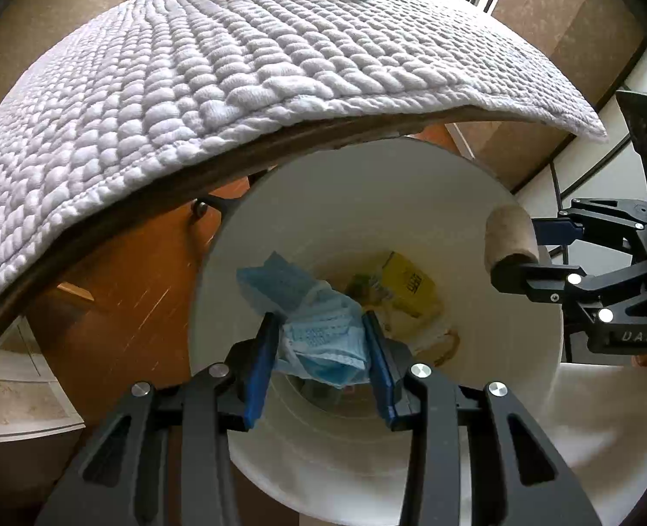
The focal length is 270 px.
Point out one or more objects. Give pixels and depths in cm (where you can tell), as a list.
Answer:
- crumpled blue face mask (320,335): 9.6 cm
- white round bin (302,218)
- roll (510,235): 11.0 cm
- grey quilted cloth (217,76): 8.4 cm

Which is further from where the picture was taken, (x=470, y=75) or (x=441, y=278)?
(x=441, y=278)

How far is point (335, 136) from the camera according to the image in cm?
9.4

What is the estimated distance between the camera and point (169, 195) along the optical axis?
0.081m

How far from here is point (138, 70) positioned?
8.1cm

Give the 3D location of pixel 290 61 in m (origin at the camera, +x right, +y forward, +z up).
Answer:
(-0.014, 0.088, 0.085)

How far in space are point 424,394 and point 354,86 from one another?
0.352 ft

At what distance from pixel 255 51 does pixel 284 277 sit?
107 millimetres

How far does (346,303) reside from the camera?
0.111m

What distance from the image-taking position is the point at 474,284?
24.4 cm

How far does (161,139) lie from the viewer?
72mm

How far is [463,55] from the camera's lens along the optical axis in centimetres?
10.7

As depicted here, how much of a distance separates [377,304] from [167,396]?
24.0 cm

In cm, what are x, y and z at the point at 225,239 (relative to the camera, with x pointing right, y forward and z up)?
(-5.2, 13.4, 1.2)

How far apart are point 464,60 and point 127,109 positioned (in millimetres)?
177

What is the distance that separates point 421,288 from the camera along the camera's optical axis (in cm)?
28.1

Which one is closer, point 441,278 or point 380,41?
point 380,41

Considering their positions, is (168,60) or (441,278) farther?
(441,278)
